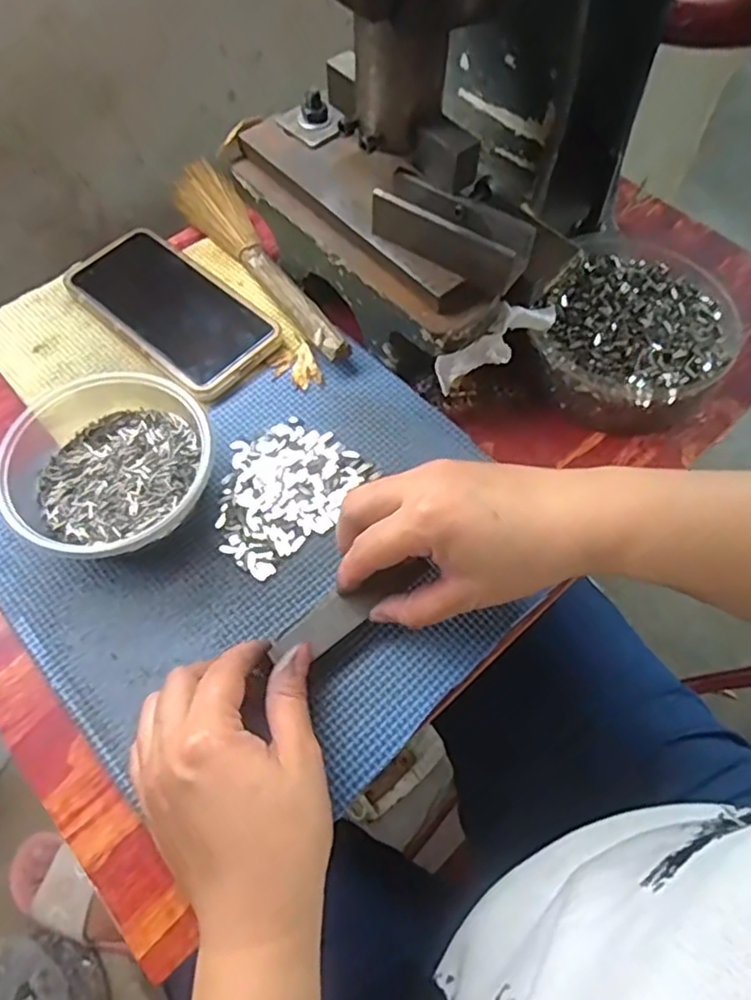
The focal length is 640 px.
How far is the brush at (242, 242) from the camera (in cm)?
46.7
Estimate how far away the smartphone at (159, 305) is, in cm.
44.8
